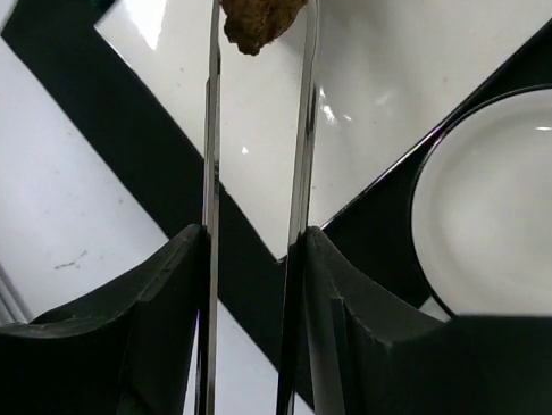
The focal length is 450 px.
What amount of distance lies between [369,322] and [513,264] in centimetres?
16.0

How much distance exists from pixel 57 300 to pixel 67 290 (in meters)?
0.016

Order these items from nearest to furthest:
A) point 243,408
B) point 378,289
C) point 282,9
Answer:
point 378,289 < point 282,9 < point 243,408

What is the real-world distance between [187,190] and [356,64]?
134 mm

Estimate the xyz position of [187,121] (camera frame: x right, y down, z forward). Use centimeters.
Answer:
(-5.7, -5.6, 28.5)

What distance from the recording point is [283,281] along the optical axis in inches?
10.60

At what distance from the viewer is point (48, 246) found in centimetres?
37.3

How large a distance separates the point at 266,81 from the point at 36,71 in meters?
0.213

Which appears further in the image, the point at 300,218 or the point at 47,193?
the point at 47,193

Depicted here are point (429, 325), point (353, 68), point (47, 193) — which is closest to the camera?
point (429, 325)

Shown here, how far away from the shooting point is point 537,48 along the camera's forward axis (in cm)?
20.4

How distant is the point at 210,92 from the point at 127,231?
5.04 inches

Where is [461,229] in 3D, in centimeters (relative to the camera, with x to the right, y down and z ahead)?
(8.8, 1.0, 21.3)

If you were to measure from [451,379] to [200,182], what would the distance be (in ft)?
0.867

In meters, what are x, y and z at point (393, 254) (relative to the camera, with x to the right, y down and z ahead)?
(0.063, 0.025, 0.240)

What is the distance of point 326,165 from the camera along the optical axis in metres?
0.246

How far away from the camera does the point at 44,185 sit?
37.1cm

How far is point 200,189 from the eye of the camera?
290mm

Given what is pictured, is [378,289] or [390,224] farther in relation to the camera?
[390,224]

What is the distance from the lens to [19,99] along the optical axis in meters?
0.378

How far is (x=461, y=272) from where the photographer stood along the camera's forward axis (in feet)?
0.666

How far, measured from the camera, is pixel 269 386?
29.1cm
